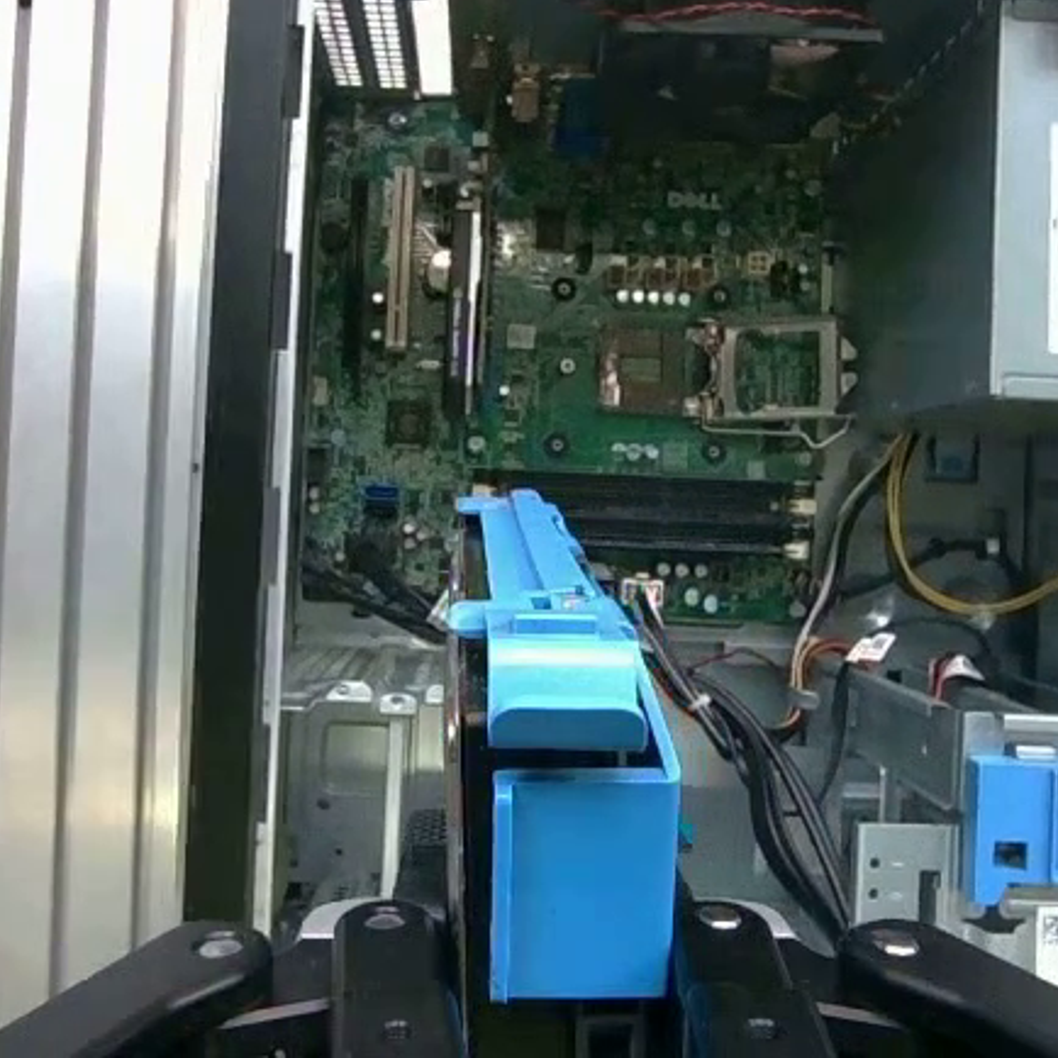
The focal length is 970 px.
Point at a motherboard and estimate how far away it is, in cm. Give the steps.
Position in the image: (588, 325)
Endpoints: (314, 337), (840, 389)
Size in pixels = sqrt((840 - 314)**2 + (389 - 337)**2) = 529 px
Actual size ~ 24.6 cm
Distance from the camera = focal length * actual size / size in pixels = 970 * 24.6 / 529 = 45.1 cm
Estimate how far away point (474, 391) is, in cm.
39.5
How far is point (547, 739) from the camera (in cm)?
10.7
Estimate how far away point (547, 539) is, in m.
0.170
